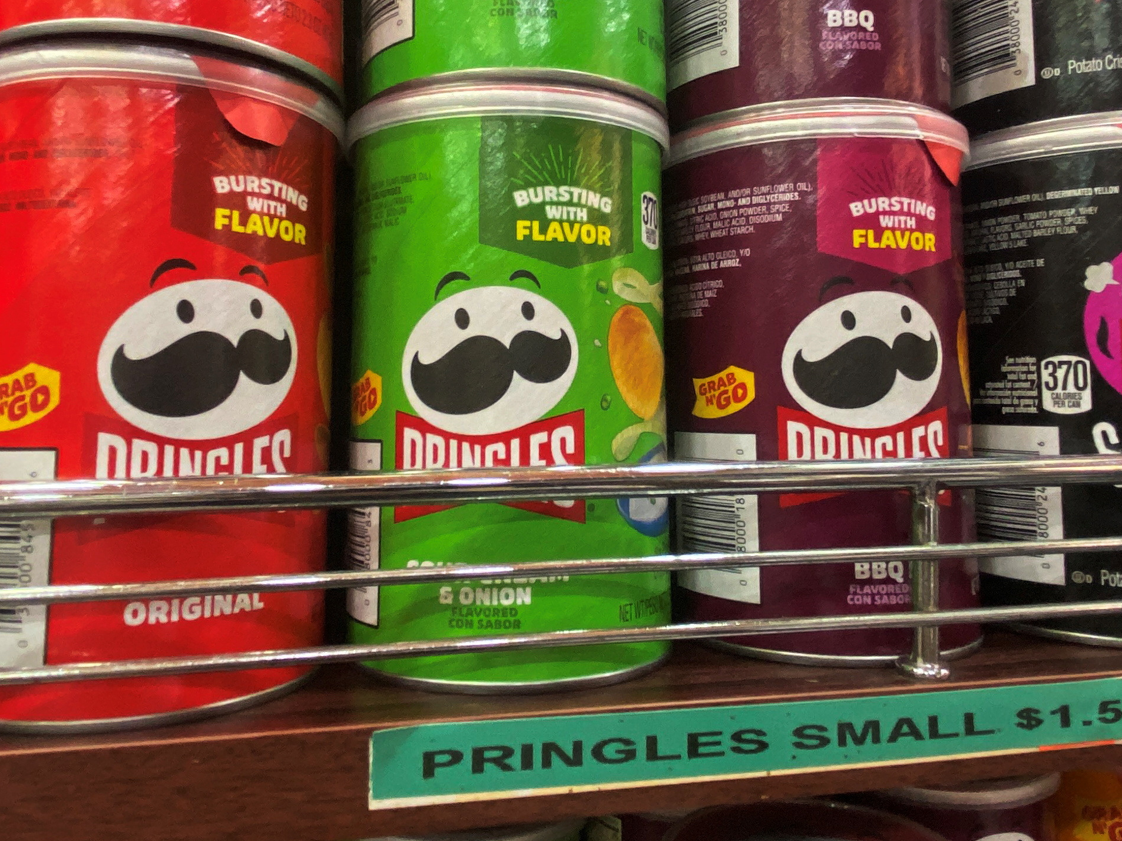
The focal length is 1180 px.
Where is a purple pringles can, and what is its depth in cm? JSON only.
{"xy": [818, 353], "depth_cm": 27.1}
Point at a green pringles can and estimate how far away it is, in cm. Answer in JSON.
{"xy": [508, 367], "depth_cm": 25.0}
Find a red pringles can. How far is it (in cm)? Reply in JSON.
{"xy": [139, 365], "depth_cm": 22.9}
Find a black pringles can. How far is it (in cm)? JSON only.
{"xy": [1116, 363], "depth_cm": 28.8}
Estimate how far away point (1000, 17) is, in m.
0.32
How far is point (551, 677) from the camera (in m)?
0.24
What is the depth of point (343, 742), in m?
0.22
